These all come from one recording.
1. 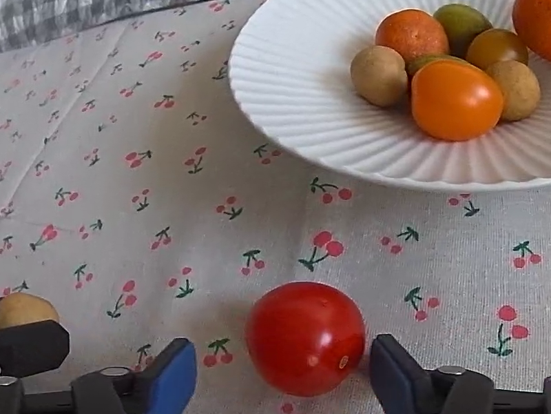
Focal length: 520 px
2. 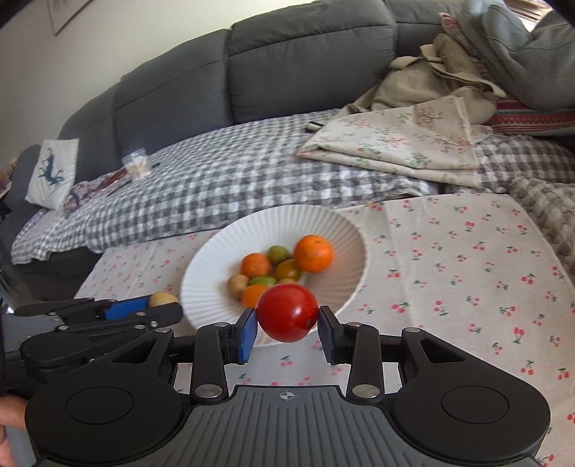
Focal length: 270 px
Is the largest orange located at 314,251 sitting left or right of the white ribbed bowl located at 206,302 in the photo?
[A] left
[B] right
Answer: B
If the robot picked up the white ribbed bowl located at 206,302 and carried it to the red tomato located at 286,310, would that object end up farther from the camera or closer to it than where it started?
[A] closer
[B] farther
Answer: A
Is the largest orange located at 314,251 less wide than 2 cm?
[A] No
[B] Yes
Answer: A
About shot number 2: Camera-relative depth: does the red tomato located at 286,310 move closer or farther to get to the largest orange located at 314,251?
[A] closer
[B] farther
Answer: B
